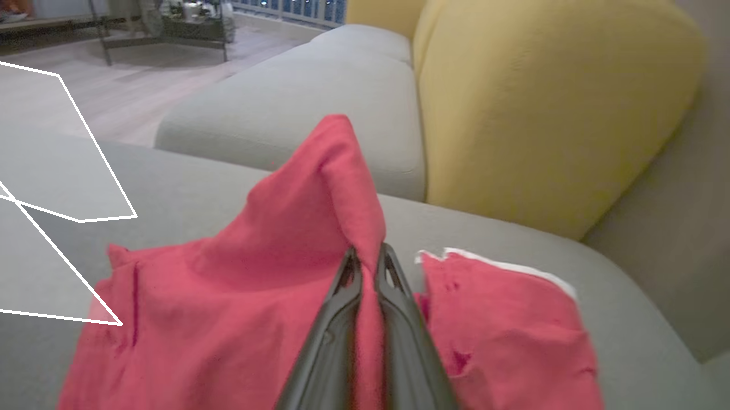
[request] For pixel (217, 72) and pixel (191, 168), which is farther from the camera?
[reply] Pixel (217, 72).
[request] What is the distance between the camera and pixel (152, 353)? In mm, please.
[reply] ~137 mm.
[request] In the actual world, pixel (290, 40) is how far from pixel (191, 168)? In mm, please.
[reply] ~3028 mm.
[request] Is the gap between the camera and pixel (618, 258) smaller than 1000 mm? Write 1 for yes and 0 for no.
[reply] 1
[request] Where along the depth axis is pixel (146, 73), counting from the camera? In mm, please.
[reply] ~1569 mm.
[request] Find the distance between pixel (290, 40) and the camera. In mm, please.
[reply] ~2858 mm.
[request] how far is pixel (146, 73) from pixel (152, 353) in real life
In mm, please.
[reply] ~2004 mm.
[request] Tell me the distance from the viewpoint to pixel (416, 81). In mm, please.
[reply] ~1182 mm.
